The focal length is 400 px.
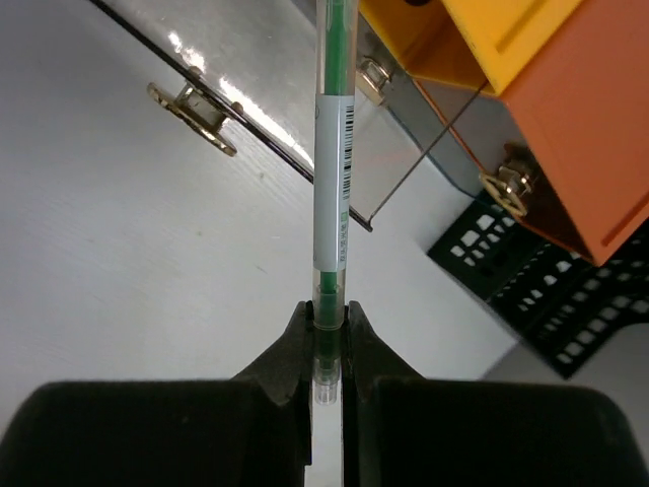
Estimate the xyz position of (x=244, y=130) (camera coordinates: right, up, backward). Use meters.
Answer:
(-0.060, 0.082, -0.281)

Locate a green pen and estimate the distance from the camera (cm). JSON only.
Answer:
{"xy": [333, 204], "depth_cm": 10.2}

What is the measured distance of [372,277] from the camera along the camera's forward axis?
0.397 meters

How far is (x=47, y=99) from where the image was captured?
0.747 feet

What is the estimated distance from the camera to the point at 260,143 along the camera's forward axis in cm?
29.0

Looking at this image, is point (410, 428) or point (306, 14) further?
point (306, 14)

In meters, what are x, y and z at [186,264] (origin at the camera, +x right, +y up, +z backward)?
(-0.112, -0.014, -0.310)

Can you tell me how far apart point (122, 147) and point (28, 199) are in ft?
0.213

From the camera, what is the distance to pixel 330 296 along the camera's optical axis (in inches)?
4.40

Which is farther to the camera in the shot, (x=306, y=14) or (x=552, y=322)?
(x=552, y=322)

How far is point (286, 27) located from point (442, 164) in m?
0.169

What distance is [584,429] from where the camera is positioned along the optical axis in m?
0.031

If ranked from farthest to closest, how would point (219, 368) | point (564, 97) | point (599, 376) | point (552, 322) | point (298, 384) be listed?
point (599, 376) > point (552, 322) > point (219, 368) > point (564, 97) > point (298, 384)

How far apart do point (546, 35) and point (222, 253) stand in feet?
0.826

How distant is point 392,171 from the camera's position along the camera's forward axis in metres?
0.349

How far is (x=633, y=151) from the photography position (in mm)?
218

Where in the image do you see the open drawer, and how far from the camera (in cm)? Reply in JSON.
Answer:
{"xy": [254, 61], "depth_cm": 26.3}

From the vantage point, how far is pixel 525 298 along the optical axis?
39.0 centimetres

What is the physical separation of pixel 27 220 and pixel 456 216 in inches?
14.01
